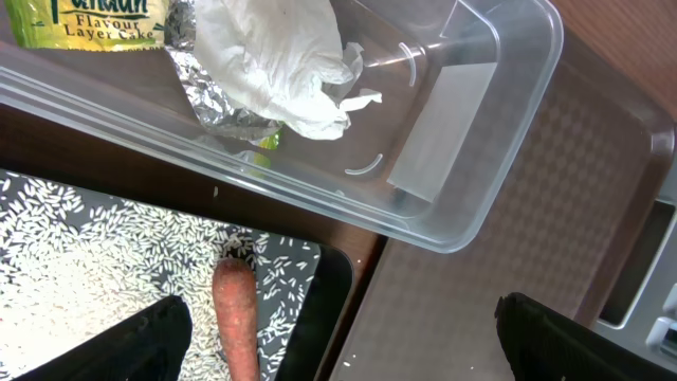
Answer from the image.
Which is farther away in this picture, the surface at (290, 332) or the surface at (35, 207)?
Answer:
the surface at (290, 332)
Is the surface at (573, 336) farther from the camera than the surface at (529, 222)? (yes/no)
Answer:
no
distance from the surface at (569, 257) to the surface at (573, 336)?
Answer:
35.8 cm
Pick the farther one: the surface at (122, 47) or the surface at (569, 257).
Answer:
the surface at (569, 257)
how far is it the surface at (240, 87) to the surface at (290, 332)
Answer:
18.8 cm
